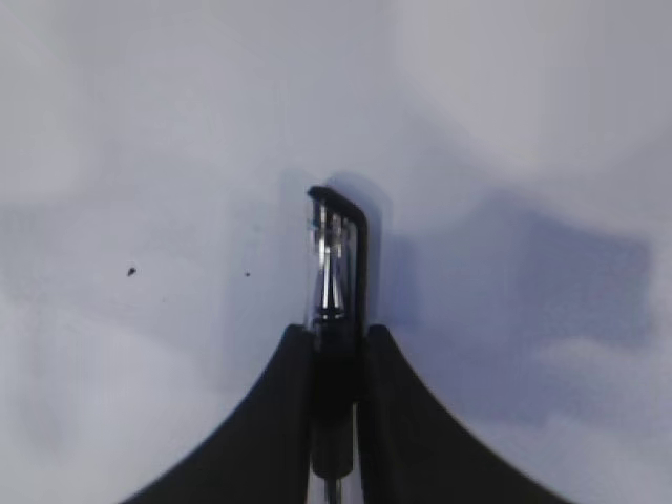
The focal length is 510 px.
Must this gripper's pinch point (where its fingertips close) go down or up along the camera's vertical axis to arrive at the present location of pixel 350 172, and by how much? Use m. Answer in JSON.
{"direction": "up", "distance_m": 0.039}

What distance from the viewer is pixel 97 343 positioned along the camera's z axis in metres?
0.134

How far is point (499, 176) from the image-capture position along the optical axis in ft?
0.374

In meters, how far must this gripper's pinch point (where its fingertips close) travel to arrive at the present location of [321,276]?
0.017

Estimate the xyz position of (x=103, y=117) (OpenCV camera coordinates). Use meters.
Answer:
(-0.055, -0.027, 0.121)

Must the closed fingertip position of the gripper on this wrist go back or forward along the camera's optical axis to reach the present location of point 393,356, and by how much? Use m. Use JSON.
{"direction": "back", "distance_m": 0.022}

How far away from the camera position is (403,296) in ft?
0.401

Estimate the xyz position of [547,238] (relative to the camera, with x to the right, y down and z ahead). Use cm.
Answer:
(4.7, 0.2, 11.6)

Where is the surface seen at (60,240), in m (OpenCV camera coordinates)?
(-0.069, 0.002, 0.129)

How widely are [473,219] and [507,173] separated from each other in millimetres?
13

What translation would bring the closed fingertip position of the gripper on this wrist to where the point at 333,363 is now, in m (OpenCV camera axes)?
(0.000, 0.003, -0.010)

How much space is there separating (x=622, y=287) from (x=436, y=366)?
4.5cm

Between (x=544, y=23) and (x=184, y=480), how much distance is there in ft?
0.343

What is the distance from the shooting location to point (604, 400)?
0.122 m

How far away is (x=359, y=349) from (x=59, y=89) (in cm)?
9.1

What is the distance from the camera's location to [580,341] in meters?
0.120

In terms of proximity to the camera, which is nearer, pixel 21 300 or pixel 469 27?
pixel 469 27

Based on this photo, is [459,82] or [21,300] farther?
[21,300]

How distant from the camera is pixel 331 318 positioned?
112mm

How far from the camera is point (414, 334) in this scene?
0.124 metres

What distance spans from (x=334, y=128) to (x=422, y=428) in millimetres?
67

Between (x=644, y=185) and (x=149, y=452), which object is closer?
(x=644, y=185)

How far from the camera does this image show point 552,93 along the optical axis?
10.9cm

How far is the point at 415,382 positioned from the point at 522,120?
6.0cm

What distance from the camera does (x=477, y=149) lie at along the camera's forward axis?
113mm
